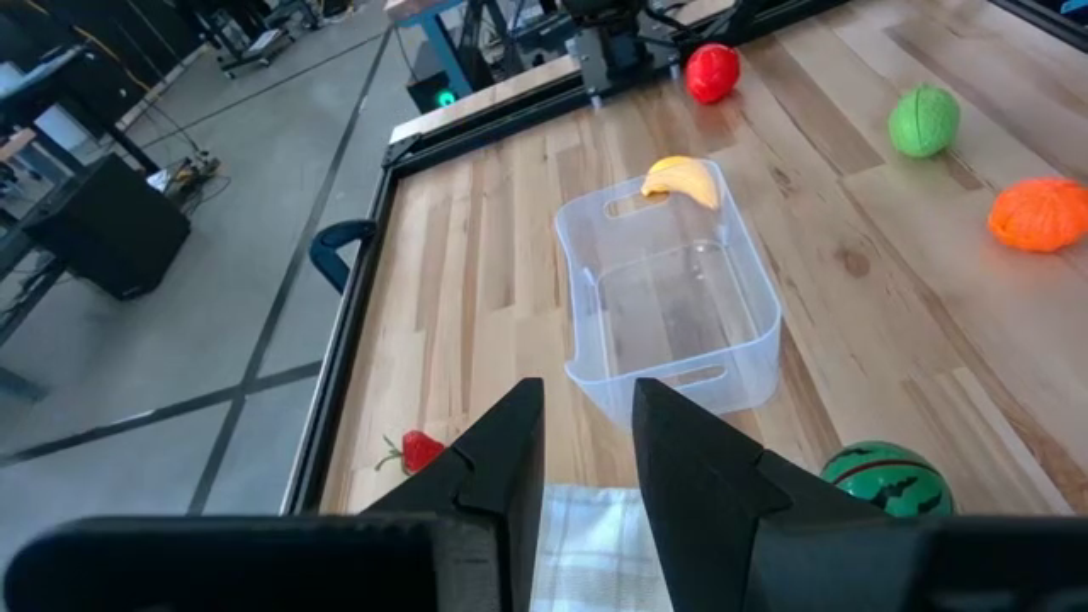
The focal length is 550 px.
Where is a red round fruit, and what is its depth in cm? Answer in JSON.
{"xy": [711, 73], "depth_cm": 62.0}
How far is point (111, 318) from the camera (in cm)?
332.5
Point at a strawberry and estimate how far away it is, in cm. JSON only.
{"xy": [417, 451], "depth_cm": 45.7}
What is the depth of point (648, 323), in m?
0.473
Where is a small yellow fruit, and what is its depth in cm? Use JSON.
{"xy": [677, 172], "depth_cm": 53.5}
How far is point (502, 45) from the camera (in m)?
2.577
